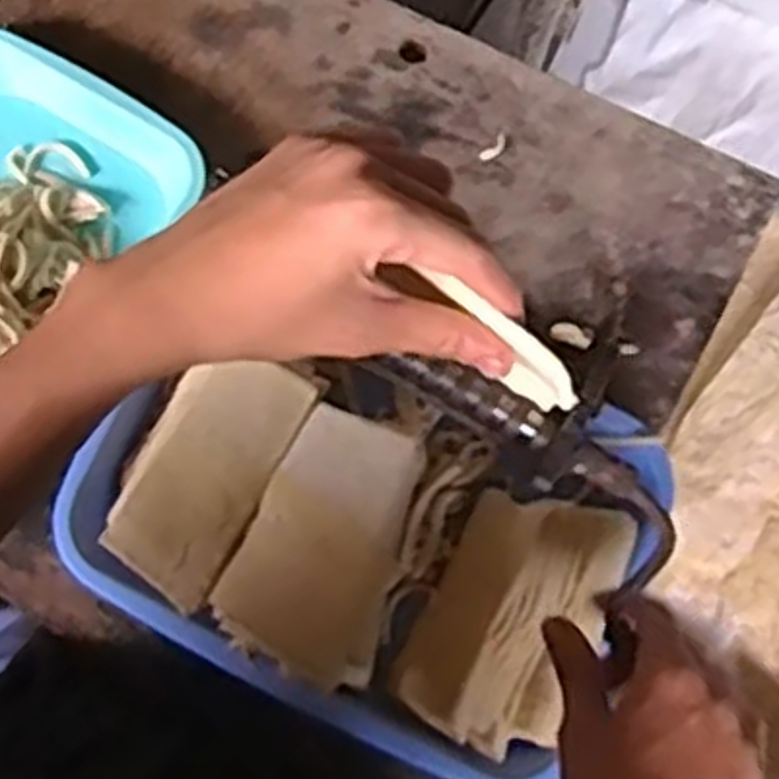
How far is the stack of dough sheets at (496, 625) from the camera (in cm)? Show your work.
Edge pixels: (571, 503), (462, 745)
Actual size ≈ 14.2 cm
Size in the image = sqrt((571 - 462)^2 + (745 - 503)^2) = 265 px
Focal length ≈ 1160 px
Distance from the camera = focal length * actual size / size in the image = 1160 * 14.2 / 265 = 62.2 cm
